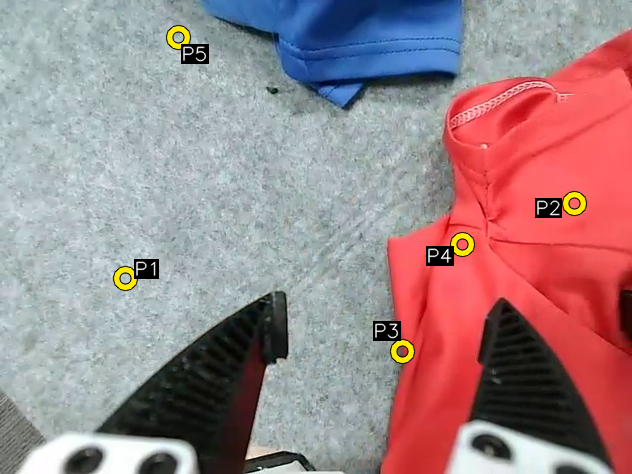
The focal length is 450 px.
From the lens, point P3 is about 227 mm away.
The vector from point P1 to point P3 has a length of 150 mm.
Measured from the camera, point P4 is 223 mm away.
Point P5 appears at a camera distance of 247 mm.
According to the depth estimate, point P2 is 225 mm from the camera.
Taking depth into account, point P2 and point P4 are 59 mm apart.
